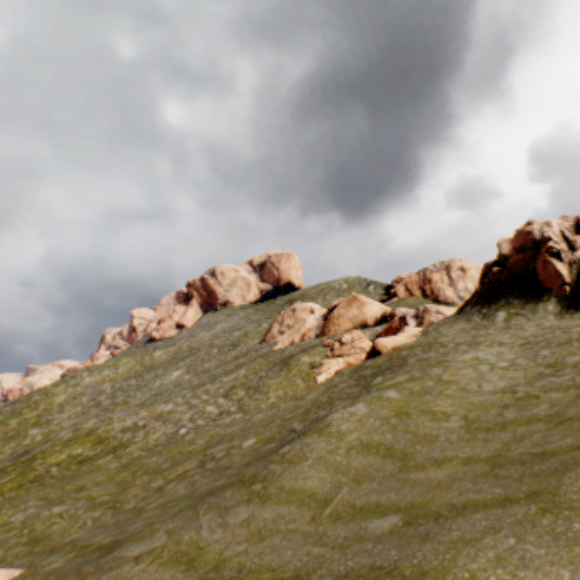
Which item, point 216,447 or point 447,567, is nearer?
point 447,567

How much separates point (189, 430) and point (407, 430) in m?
32.3

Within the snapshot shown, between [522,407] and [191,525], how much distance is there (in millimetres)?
10884

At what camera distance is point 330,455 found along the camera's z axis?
17.3 metres

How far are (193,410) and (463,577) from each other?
1896 inches

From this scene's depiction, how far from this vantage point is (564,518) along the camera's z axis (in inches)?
322

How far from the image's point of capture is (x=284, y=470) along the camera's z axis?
56.3 feet

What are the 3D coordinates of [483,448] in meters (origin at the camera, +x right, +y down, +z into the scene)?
(5.27, 4.21, 14.82)

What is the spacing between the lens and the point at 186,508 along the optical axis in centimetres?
1746

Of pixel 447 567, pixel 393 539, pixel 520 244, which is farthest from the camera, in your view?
pixel 520 244

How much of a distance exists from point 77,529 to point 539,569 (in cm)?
2206

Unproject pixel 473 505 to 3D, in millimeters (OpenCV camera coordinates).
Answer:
(3500, 4010, 10498)

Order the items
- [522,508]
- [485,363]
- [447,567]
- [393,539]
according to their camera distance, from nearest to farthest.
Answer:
[447,567], [522,508], [393,539], [485,363]

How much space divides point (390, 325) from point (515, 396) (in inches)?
1659

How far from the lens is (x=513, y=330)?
96.0 ft

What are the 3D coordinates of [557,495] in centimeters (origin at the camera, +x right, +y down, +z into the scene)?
(441, 333, 905)

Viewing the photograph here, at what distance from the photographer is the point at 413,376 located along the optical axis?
24.3 m

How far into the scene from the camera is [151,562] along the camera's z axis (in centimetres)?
1319

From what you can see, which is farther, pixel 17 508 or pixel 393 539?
pixel 17 508

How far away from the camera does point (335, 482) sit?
15.3 m

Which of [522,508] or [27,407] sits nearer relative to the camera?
[522,508]

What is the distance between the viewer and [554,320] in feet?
97.6

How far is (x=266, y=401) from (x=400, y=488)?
122ft
